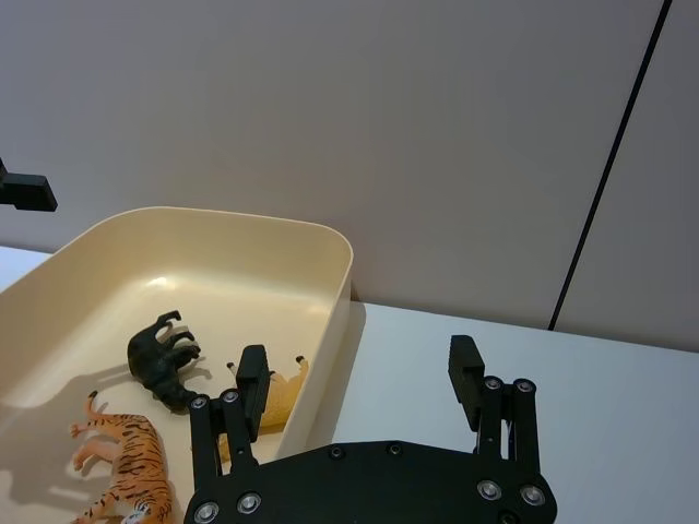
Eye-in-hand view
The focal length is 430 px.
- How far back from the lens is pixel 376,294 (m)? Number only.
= 0.414
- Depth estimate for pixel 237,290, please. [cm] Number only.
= 42.4
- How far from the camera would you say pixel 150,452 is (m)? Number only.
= 0.289
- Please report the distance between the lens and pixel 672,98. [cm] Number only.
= 26.2
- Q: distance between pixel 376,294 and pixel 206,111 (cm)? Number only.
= 21.7
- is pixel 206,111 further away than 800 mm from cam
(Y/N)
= N
